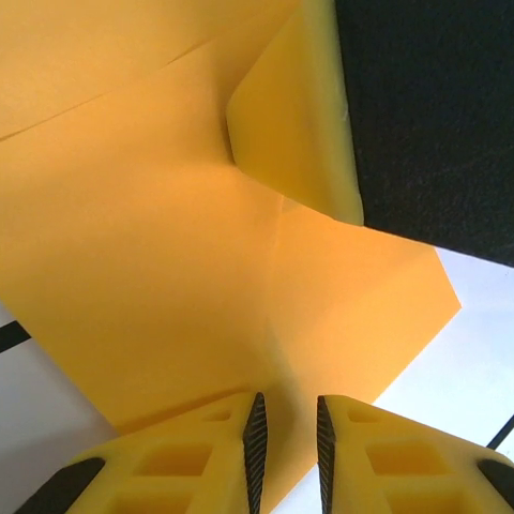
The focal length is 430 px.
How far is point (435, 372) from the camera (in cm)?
12.6
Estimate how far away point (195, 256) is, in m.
0.091
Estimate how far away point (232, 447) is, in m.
0.067
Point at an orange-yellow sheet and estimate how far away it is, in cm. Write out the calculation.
Position in the image: (177, 286)
Edges: (102, 92), (314, 452)
Apparent size = √((314 − 102)² + (452 − 92)²) = 418 px
Actual size ≈ 9.3 cm
Depth = focal length × actual size / apparent size = 430 × 9.3 / 418 = 9.6 cm
